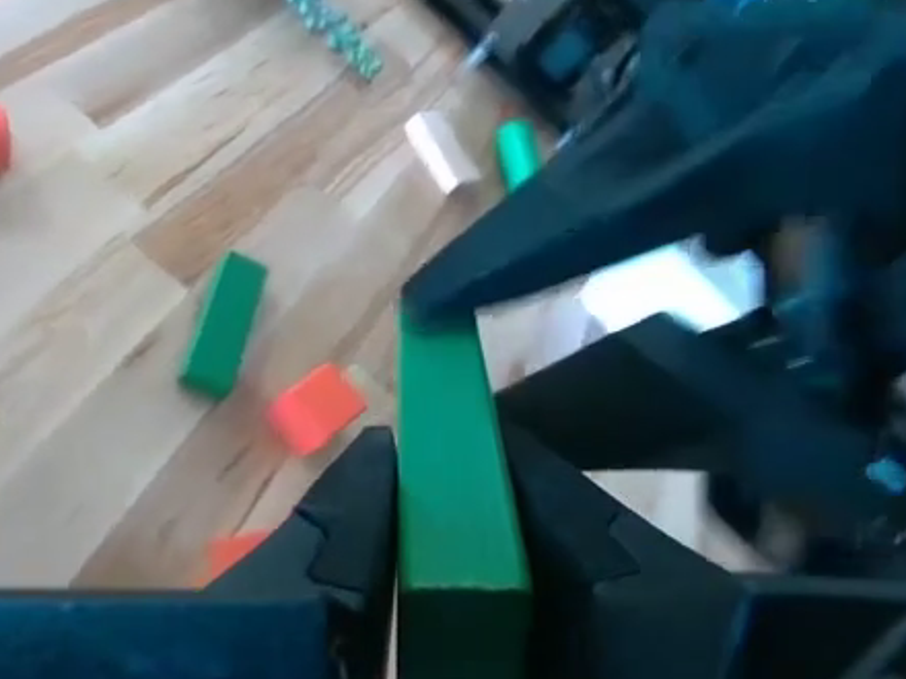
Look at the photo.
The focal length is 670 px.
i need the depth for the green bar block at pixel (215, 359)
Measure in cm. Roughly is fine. 31cm, roughly.
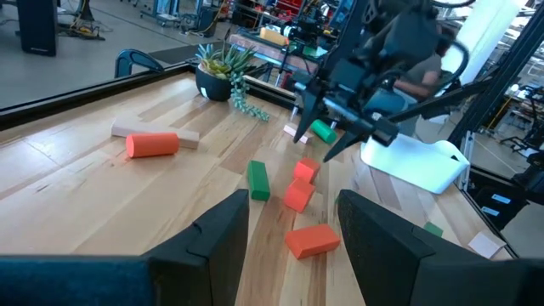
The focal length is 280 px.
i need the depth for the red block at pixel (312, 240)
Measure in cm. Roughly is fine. 31cm, roughly.
